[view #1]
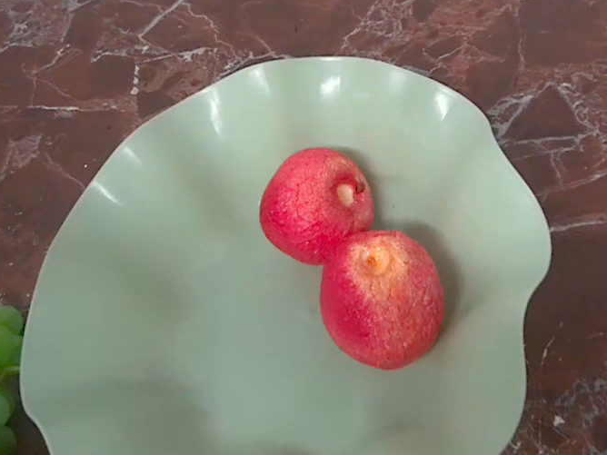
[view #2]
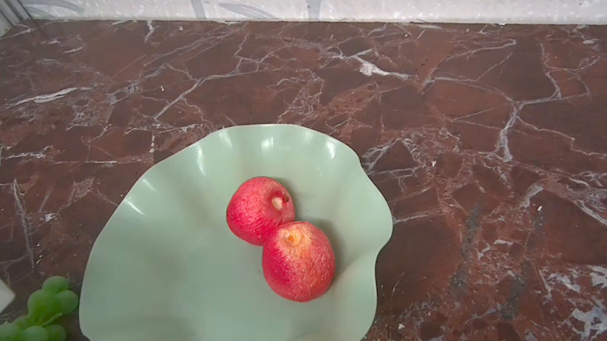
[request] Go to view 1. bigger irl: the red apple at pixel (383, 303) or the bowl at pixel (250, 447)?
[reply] The bowl.
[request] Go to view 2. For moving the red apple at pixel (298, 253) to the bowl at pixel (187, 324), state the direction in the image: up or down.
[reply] Down.
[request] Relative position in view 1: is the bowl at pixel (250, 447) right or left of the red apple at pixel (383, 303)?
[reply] Left.
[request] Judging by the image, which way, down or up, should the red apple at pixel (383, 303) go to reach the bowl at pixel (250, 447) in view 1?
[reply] Down.
